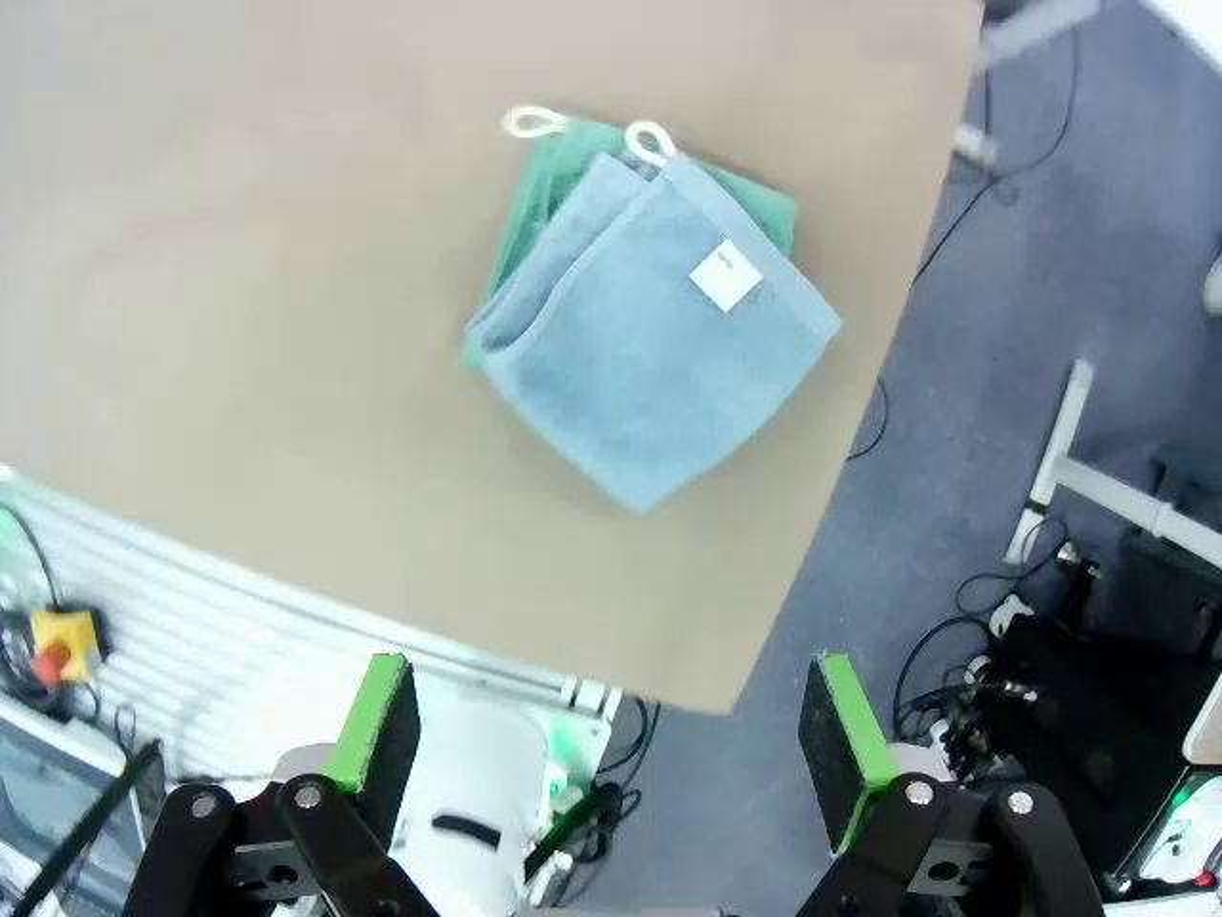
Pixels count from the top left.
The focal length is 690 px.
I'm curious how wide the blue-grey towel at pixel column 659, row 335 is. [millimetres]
180mm
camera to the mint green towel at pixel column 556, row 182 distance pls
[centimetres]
40.0cm
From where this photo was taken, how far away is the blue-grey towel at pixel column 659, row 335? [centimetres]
41.7cm
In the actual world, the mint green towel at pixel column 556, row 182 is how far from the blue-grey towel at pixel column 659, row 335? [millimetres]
115mm
